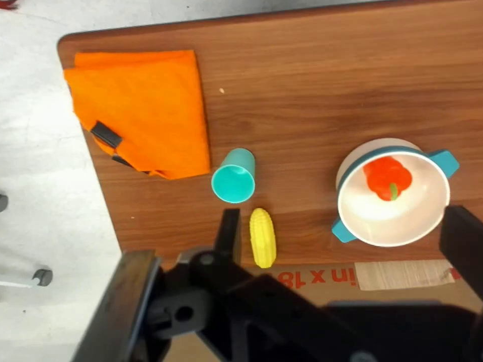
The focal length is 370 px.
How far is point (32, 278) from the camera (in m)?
1.608
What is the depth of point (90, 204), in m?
1.473
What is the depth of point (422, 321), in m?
0.090
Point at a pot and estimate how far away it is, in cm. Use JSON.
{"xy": [407, 224], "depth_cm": 48.7}
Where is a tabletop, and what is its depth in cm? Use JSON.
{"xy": [307, 75], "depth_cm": 43.7}
